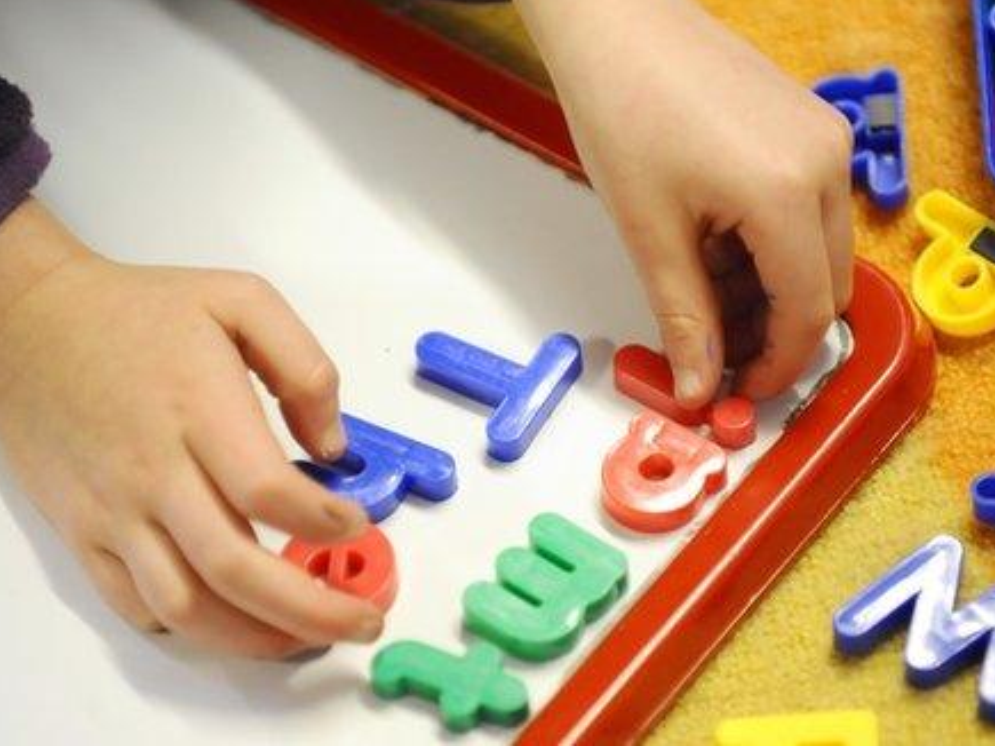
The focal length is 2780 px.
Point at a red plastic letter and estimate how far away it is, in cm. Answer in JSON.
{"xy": [659, 474], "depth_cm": 55.1}
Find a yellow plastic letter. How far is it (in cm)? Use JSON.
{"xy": [968, 268], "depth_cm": 58.4}
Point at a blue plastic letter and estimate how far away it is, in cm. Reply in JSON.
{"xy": [948, 625], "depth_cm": 52.4}
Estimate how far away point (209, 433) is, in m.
0.519
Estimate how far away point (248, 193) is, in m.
0.615
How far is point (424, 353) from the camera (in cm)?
57.2
